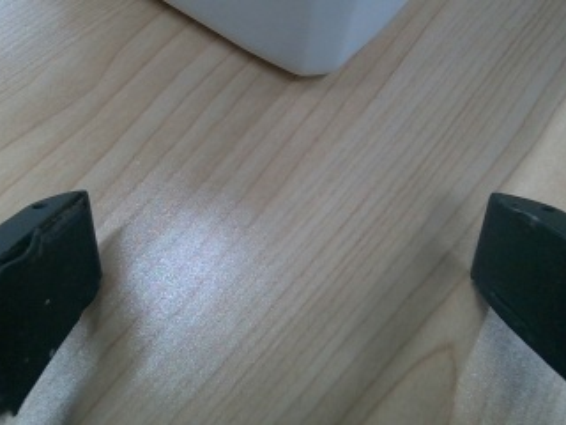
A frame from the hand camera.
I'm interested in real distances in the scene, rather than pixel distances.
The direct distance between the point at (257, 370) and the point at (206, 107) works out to 0.078 meters.
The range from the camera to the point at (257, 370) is 0.092 meters.
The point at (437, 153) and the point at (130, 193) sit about 0.092 meters from each other.
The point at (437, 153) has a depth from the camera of 0.119 meters.
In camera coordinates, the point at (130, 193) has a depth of 0.106 meters.
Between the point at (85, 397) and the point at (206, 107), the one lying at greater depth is the point at (206, 107).
